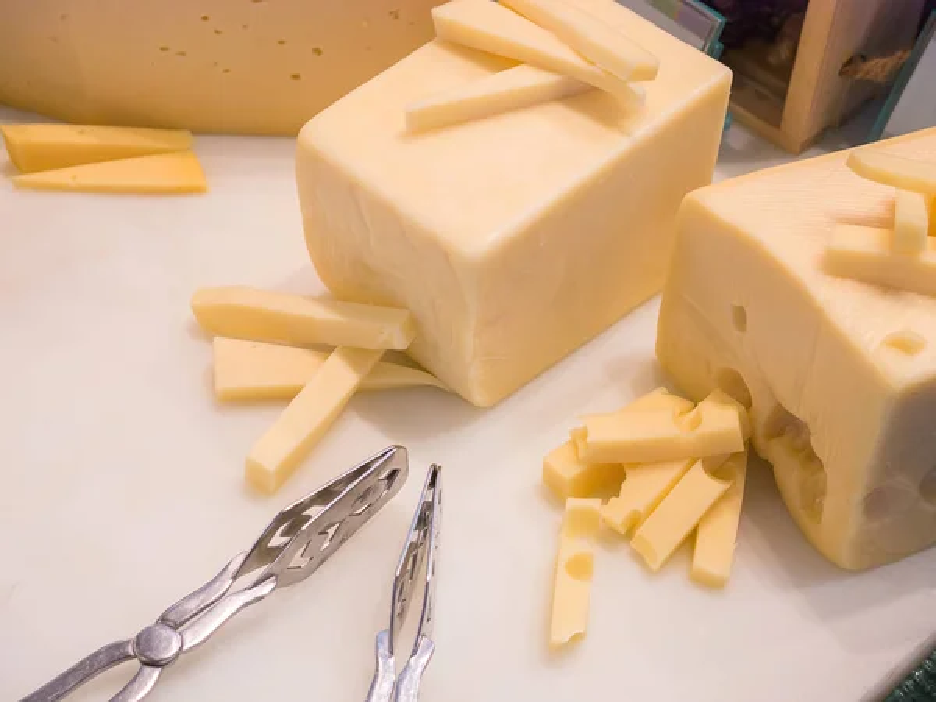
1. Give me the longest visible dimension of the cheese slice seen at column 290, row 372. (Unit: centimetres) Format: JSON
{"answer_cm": 8.5}
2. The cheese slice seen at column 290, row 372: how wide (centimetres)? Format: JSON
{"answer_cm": 1.9}
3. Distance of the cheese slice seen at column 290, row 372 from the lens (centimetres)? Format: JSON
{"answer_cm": 61.9}
